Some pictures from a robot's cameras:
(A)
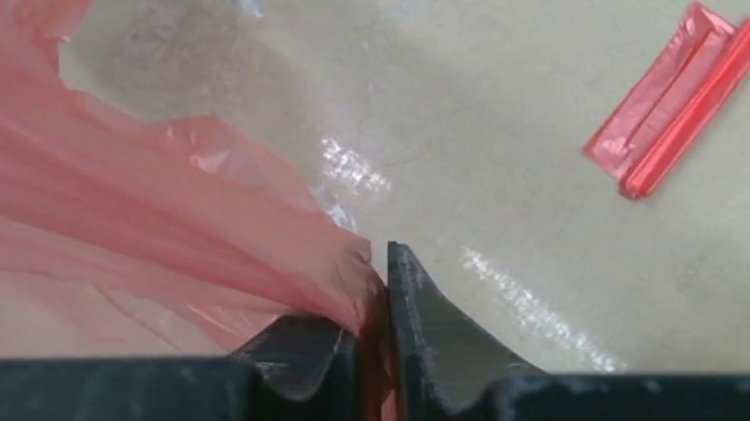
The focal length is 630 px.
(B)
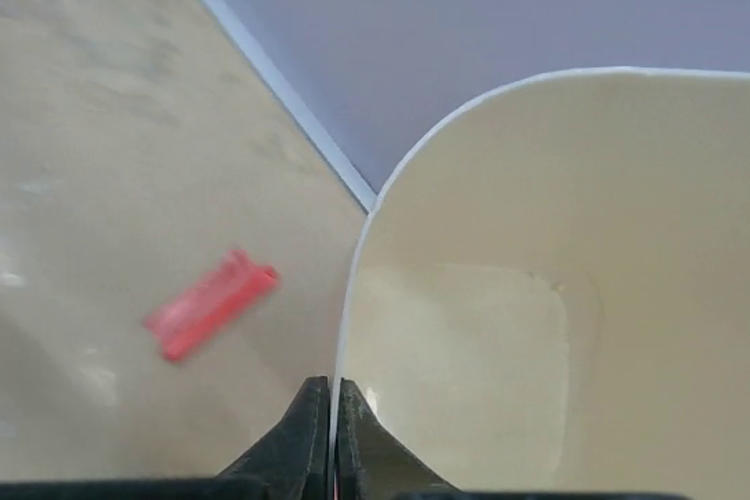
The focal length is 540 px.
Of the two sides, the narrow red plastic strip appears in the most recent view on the left.
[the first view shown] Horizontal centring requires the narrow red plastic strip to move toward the left.
